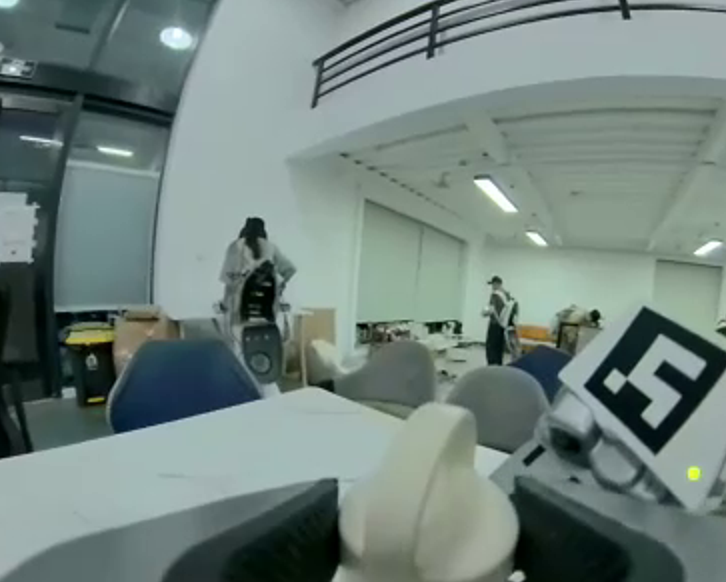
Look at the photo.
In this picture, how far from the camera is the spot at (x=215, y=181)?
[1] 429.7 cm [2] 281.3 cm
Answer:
[2]
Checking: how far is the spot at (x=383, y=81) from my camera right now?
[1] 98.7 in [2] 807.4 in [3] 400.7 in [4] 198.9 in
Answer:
[1]
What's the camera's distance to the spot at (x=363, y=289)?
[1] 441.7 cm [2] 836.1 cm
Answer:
[1]
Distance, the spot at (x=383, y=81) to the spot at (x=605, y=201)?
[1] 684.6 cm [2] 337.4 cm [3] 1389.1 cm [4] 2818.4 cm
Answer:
[2]
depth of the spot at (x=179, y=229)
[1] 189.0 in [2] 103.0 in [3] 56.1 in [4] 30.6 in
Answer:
[2]
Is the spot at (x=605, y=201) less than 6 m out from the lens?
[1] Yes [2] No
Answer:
[1]
